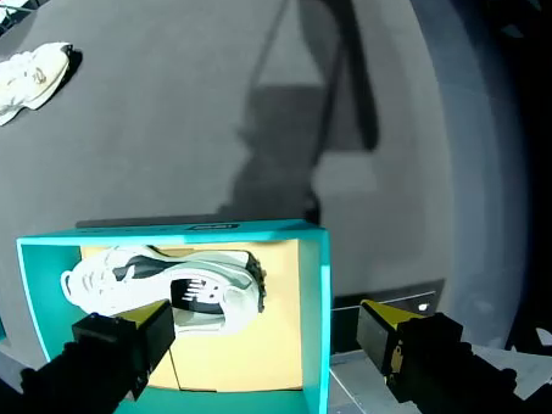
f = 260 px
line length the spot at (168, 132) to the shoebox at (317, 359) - 355 millimetres.
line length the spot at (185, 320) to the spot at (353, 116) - 359 millimetres.
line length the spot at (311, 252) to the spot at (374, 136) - 212 millimetres.
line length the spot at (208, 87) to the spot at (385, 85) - 278 millimetres.
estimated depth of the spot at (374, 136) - 361 millimetres.
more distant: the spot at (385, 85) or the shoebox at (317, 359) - The spot at (385, 85).
